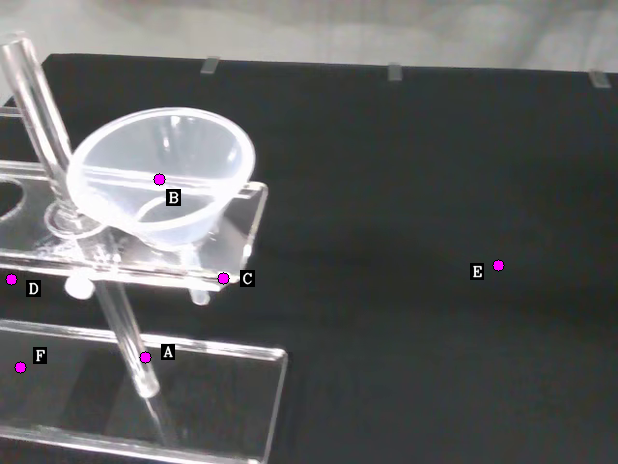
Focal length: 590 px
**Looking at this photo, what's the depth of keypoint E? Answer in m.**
0.541

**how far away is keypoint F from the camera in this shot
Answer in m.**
0.465

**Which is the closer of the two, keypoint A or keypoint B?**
keypoint B

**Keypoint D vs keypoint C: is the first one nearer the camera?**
no

